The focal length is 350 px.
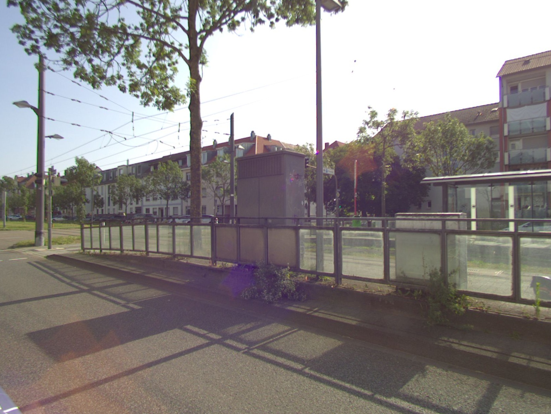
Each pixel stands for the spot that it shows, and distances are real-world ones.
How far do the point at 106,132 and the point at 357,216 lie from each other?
16736 millimetres

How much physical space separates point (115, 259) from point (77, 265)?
125 centimetres

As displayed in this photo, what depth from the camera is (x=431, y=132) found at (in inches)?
1031

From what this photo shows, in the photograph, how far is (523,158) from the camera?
32696mm

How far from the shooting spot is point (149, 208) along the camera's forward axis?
70.5 metres

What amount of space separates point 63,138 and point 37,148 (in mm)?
1205

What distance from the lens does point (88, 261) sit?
376 inches

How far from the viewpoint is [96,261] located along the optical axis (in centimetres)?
942

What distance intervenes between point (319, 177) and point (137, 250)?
5.84m

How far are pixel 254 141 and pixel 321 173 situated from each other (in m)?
52.0

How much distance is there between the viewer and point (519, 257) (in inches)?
147

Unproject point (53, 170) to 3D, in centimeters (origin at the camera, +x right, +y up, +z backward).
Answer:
(-924, 149, -1408)

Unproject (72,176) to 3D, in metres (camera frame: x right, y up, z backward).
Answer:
(-24.17, 3.48, -40.33)

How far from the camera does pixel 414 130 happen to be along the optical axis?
1626 cm

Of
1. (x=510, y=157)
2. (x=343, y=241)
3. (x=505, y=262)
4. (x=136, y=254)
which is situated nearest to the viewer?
(x=505, y=262)

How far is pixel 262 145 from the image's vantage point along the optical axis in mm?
56813

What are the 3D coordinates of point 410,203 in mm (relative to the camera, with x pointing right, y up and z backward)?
(16943, 447, -44797)

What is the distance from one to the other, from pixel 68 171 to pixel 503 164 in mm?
47108

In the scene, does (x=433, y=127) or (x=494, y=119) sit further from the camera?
(x=494, y=119)

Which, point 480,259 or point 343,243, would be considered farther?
point 343,243

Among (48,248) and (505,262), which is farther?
(48,248)

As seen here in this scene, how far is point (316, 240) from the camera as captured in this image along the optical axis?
5.40 m

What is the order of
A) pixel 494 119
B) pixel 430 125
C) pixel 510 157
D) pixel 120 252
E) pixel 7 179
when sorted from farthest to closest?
pixel 7 179 → pixel 494 119 → pixel 510 157 → pixel 430 125 → pixel 120 252
